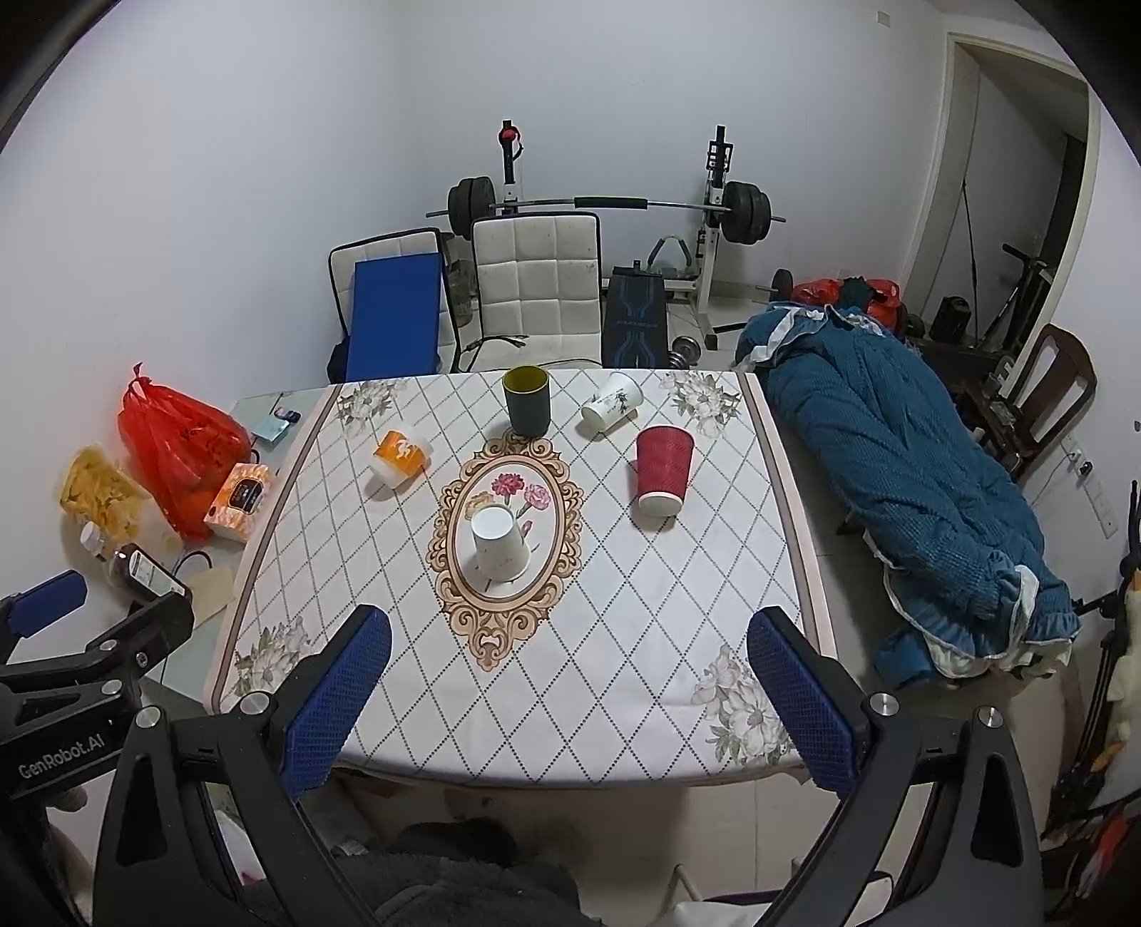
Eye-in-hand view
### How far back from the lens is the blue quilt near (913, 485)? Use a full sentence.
The blue quilt near (913, 485) is at a depth of 96.8 centimetres.

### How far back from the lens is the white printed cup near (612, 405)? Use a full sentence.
The white printed cup near (612, 405) is at a depth of 67.6 centimetres.

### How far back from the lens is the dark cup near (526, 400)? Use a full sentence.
The dark cup near (526, 400) is at a depth of 63.9 centimetres.

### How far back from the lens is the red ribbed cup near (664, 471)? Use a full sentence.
The red ribbed cup near (664, 471) is at a depth of 57.5 centimetres.

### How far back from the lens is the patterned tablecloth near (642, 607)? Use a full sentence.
The patterned tablecloth near (642, 607) is at a depth of 52.8 centimetres.

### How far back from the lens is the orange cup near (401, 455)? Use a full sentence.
The orange cup near (401, 455) is at a depth of 61.8 centimetres.

